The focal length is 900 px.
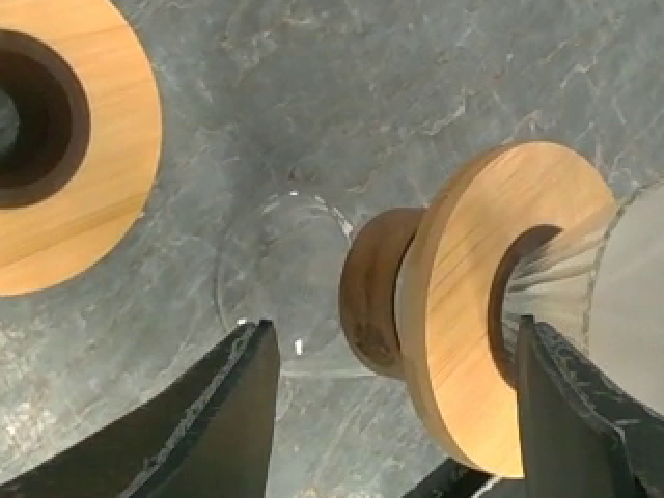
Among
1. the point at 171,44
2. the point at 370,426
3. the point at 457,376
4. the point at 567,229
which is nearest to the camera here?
the point at 457,376

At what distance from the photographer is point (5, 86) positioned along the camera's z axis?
33.2 centimetres

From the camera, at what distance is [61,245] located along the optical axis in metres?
0.329

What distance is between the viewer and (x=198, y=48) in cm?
38.8

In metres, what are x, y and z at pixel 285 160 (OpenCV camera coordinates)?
(-0.021, -0.041, 0.422)

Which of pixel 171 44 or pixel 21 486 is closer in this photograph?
pixel 21 486

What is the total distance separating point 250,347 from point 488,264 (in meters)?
0.181

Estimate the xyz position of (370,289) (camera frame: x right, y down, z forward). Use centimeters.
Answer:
(1.4, 1.4, 31.7)

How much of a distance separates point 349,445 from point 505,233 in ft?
0.640

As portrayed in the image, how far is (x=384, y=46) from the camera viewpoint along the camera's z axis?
0.457 m

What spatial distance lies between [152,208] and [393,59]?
0.157 metres

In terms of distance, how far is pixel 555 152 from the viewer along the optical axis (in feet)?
1.038

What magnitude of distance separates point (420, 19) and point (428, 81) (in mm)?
33

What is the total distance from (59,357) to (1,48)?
12.0 centimetres

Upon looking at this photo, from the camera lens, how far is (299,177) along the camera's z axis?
1.403 ft

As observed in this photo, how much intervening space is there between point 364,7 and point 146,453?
1.263 feet

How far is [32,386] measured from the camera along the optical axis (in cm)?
35.3

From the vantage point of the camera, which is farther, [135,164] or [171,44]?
[171,44]

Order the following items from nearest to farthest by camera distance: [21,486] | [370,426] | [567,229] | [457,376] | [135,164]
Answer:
[21,486] < [457,376] < [567,229] < [135,164] < [370,426]

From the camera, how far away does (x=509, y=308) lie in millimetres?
299

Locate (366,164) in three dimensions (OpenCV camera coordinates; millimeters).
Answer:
(19, -43, 455)

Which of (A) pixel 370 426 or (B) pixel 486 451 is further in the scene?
(A) pixel 370 426

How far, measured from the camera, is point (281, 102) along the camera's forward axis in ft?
1.372
